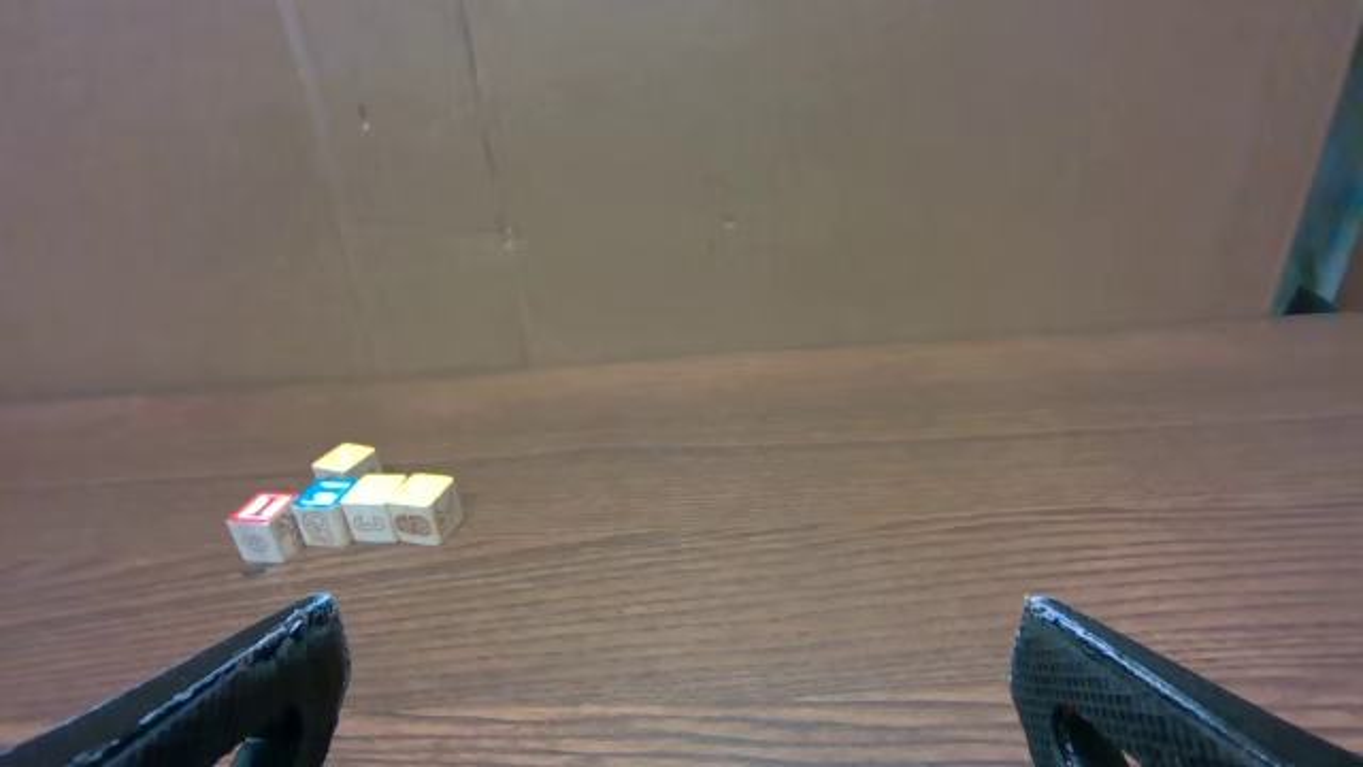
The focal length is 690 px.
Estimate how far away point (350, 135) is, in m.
0.566
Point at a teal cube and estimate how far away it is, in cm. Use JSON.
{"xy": [322, 512], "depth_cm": 41.3}
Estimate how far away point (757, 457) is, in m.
0.475
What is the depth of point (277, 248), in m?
0.611
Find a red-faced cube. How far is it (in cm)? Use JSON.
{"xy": [263, 525], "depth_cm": 40.5}
